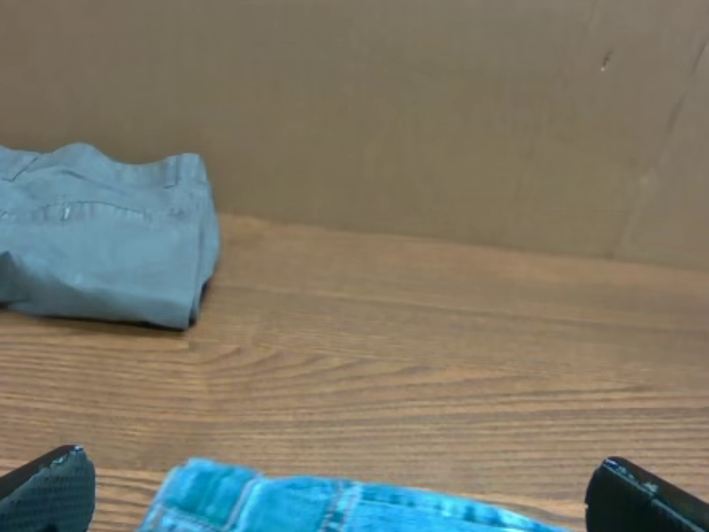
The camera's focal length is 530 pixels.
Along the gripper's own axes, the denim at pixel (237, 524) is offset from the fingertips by 0.051 m left, 0.139 m down and 0.105 m forward.
